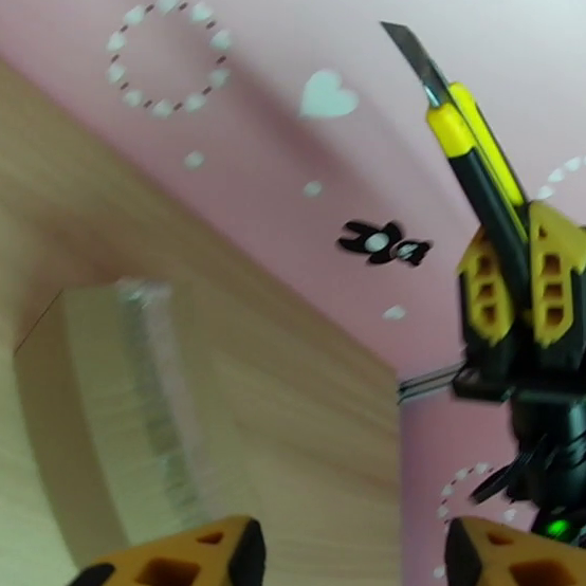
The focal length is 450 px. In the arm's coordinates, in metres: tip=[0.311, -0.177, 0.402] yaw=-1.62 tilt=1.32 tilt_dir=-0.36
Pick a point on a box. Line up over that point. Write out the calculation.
Box: at (123, 410)
Going straight down, the gripper lands at: (25, 537)
Gap right in the picture: about 0.016 m
Gap up in the picture: about 0.102 m
Picture right, in the arm's axes = (cos(yaw), sin(yaw)) = (cos(-1.62), sin(-1.62)) = (-0.049, -0.999)
Picture up, in the arm's axes = (-sin(yaw), cos(yaw)) = (0.999, -0.049)
Move = gap right * picture right + gap up * picture up = 0.016 * (-0.049, -0.999) + 0.102 * (0.999, -0.049) = (0.101, -0.021) m
Goal = tip + move = (0.311, -0.177) + (0.101, -0.021) = (0.412, -0.198) m
Length of the move = sqrt(0.101^2 + (-0.021)^2) = 0.103 m
Lined up to begin with (within 0.02 m)? 0.103 >= 0.02, so no
